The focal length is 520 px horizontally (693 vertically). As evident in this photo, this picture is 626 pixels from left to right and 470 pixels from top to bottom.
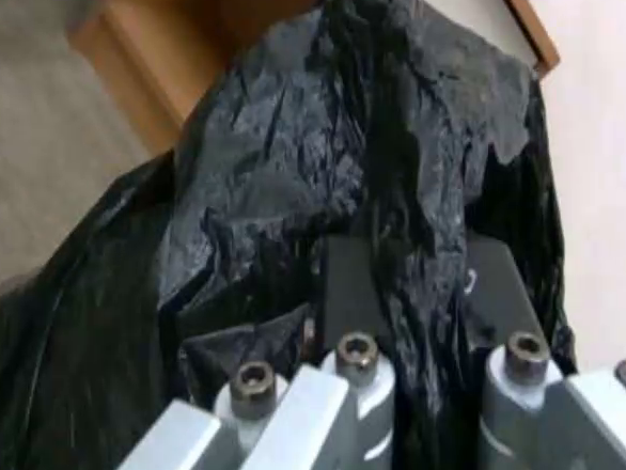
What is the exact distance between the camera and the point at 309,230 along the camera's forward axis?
0.411 ft

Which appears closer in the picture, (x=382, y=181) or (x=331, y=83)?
(x=382, y=181)

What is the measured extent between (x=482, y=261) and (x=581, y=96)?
32.98 inches

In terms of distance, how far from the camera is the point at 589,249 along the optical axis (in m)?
0.869

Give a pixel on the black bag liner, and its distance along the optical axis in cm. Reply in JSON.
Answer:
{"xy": [361, 126], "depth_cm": 13.1}

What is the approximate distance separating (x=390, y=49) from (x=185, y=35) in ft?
2.264

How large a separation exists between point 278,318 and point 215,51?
2.465 feet

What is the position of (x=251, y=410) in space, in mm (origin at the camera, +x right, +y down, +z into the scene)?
(-10, 22, 87)

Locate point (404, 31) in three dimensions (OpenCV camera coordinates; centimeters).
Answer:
(2.4, -4.0, 13.6)

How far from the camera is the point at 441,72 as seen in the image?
0.133m

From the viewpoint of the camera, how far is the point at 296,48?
0.147 meters

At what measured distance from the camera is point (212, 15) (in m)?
0.877

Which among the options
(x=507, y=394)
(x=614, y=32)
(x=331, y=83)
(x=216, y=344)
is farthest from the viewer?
(x=614, y=32)

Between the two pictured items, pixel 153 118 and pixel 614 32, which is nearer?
pixel 153 118

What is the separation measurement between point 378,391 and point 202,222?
0.060m

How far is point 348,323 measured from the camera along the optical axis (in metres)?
0.098

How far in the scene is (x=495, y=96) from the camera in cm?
14.0

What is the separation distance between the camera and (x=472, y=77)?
139 mm
